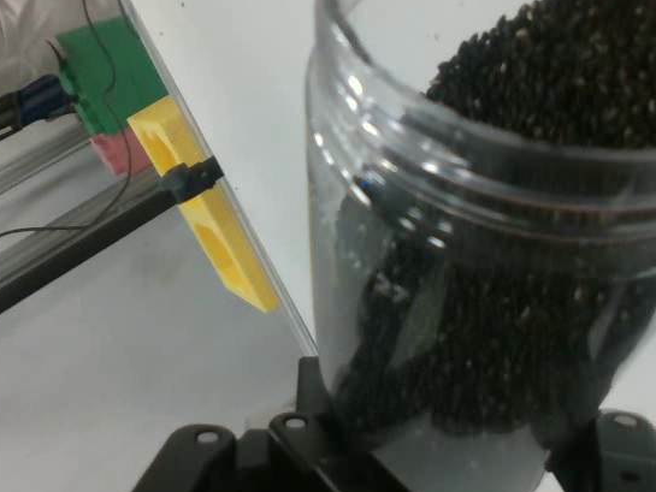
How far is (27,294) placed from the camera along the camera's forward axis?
0.709 m

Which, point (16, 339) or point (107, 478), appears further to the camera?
point (16, 339)

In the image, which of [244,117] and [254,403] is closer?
[244,117]

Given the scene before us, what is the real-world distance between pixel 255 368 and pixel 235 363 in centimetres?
5.4

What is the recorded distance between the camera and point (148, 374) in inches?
52.12

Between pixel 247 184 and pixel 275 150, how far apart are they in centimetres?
10.6

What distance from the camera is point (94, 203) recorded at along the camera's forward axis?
7.638 feet

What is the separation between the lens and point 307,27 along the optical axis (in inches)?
16.66

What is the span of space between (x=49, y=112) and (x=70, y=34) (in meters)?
0.546

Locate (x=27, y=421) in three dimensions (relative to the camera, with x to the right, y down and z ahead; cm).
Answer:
(-57.1, 33.4, 137.4)

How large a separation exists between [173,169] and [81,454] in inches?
27.32

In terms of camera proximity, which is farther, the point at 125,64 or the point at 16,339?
the point at 125,64

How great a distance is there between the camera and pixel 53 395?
55.44 inches

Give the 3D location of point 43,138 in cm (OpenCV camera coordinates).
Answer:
(-117.6, -44.4, 301.7)

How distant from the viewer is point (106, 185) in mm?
2408

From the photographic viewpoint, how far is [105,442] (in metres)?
1.220

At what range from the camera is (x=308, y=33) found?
42.5 centimetres
